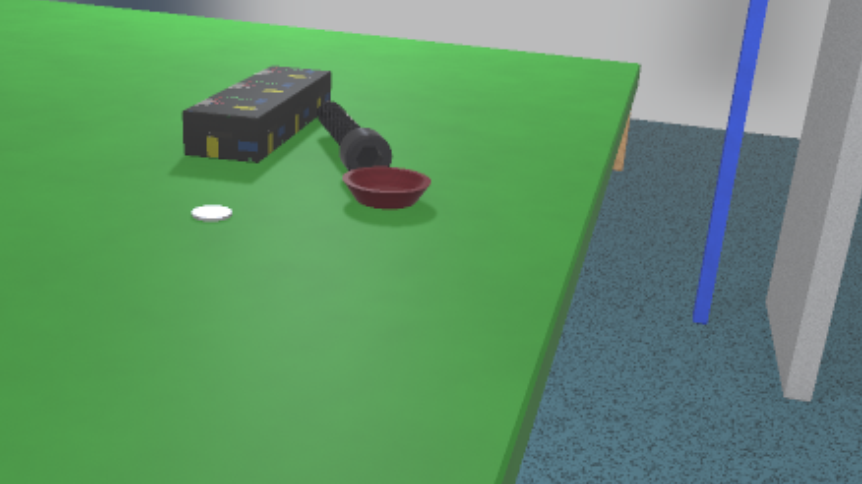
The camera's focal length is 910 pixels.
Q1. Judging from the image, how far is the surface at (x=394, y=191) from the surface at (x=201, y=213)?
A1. around 4.3 in

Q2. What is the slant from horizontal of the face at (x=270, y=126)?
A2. around 89 deg

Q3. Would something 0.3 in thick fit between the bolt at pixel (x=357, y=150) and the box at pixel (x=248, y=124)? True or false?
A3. true

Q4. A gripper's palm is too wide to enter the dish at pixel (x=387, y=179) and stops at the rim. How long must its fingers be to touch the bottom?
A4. around 0.4 in

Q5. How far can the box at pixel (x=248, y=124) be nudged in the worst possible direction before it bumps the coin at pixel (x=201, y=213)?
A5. around 3.8 in

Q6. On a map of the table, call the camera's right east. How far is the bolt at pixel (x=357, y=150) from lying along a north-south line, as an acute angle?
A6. around 19 deg

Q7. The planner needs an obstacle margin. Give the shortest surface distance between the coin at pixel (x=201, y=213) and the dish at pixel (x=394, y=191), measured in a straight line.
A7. around 2.7 in

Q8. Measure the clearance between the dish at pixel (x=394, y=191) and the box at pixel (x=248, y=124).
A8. around 3.1 in

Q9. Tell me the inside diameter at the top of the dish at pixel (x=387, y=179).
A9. around 1.8 in

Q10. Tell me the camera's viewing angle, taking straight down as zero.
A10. around 69 deg

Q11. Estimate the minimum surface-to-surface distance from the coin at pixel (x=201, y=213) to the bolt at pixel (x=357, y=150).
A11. around 3.6 in

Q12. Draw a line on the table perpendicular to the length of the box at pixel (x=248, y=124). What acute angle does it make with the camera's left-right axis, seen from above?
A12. around 8 deg

